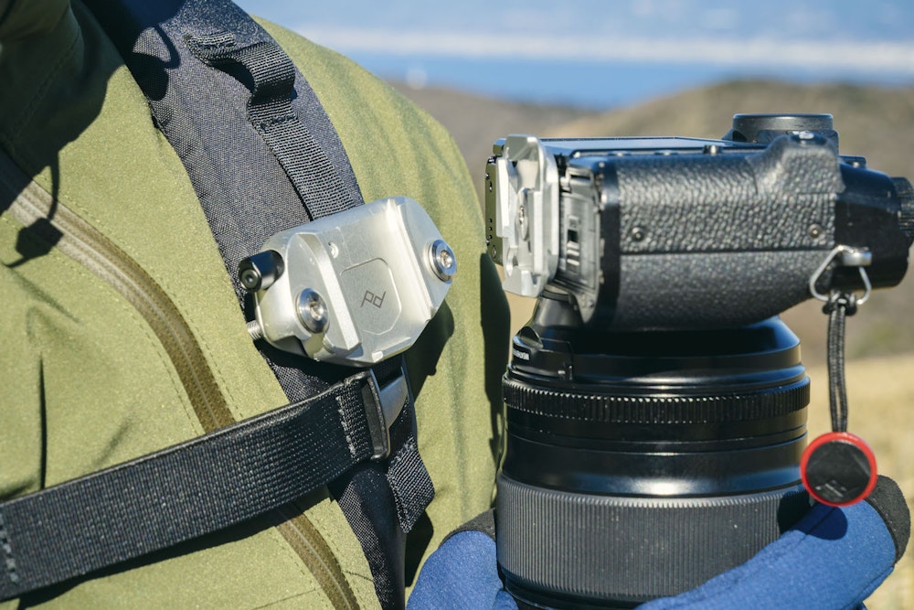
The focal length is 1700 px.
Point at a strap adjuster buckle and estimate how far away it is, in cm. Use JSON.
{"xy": [384, 409], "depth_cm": 51.4}
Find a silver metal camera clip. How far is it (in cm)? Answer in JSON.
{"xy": [350, 283], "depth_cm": 50.1}
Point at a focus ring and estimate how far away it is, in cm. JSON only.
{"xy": [656, 404], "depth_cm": 46.3}
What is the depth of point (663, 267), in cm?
44.2
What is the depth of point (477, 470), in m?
0.586
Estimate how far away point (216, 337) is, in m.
0.491
